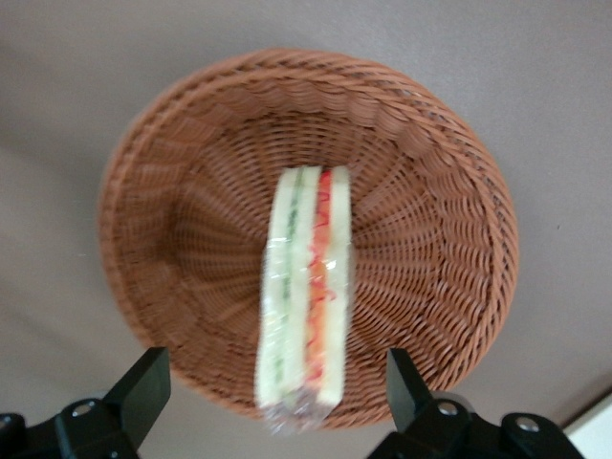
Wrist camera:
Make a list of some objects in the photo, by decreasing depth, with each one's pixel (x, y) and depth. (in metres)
1. brown wicker basket: [187, 193], 0.291 m
2. wrapped sandwich: [299, 372], 0.204 m

